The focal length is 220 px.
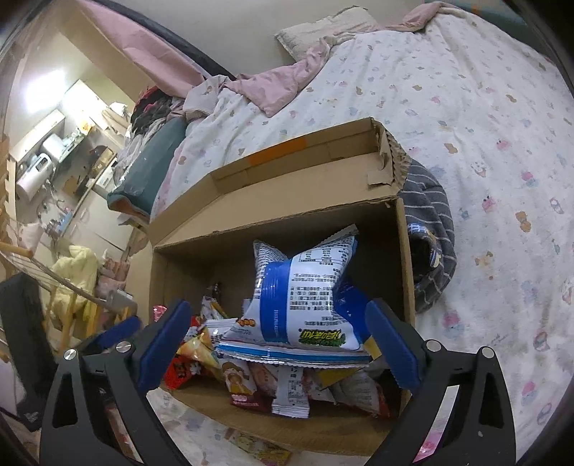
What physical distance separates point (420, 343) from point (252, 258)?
0.23 m

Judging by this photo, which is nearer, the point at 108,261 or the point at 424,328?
the point at 424,328

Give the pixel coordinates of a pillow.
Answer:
(323,32)

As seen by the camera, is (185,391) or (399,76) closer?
(185,391)

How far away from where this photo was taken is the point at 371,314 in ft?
0.32

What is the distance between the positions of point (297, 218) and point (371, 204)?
5.5 centimetres

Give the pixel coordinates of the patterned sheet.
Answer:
(484,107)

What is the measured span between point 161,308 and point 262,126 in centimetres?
53.4

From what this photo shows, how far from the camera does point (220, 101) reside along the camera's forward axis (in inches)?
25.05

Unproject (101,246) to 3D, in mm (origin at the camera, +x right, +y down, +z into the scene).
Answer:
(-1917, 91, 1840)

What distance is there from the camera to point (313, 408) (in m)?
0.17

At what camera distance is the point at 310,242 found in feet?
0.69

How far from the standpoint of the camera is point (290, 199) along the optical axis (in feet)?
0.65

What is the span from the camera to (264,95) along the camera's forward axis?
61.4 cm

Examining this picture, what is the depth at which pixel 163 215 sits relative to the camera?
0.28 meters

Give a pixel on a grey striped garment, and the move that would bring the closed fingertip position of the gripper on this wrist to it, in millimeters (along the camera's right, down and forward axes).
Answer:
[430,244], offset (130, -31, 29)

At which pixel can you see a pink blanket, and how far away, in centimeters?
[287,85], 59.4 centimeters

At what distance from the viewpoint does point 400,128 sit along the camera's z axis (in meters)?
0.30

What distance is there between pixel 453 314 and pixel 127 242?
282.0 cm

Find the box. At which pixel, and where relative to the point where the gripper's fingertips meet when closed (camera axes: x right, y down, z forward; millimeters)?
(287, 204), offset (7, -65, 57)

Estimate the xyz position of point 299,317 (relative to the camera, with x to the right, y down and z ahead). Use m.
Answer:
(0.012, 0.045, 0.121)

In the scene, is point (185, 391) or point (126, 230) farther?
point (126, 230)
